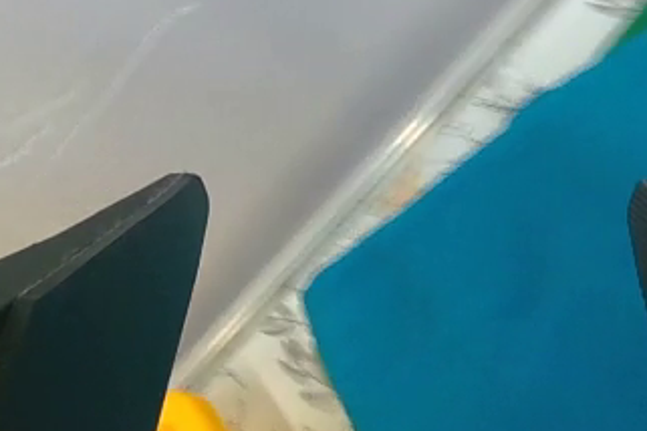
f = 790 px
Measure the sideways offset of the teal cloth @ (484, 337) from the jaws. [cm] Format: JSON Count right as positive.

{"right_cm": 2.6}

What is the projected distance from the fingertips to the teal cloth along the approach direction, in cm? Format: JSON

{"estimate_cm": 3.7}

